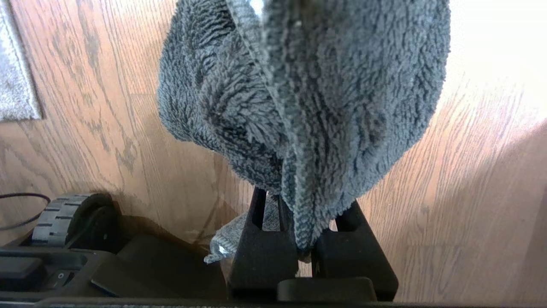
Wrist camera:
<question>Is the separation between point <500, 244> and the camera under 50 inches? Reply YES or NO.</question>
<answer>YES</answer>
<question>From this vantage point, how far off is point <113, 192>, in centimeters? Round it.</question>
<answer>51 centimeters</answer>
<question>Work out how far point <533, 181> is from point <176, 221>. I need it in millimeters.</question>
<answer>687 millimeters</answer>
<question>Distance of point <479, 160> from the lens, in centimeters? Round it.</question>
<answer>49 centimeters</answer>
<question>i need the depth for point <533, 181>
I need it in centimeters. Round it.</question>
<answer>51 centimeters</answer>
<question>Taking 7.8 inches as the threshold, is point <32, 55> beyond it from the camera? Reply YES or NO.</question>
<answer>YES</answer>
